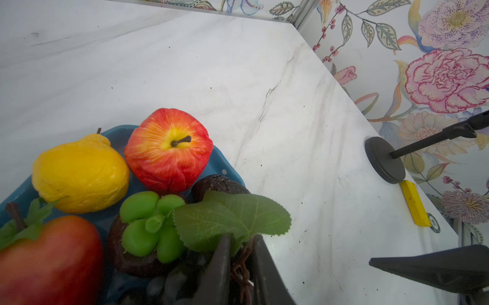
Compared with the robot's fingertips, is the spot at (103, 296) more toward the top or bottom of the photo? The spot at (103, 296) is closer to the bottom edge than the robot's fingertips.
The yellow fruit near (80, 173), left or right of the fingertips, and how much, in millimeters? From here, 106 mm left.
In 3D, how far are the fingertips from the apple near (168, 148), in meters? About 0.083 m straight-line.
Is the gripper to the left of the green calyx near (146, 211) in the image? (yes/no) no
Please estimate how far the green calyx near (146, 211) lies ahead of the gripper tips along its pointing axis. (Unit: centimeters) Close to 2.2 cm.
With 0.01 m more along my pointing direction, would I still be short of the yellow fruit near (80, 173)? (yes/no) yes
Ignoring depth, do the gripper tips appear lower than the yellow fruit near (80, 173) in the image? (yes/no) Yes.
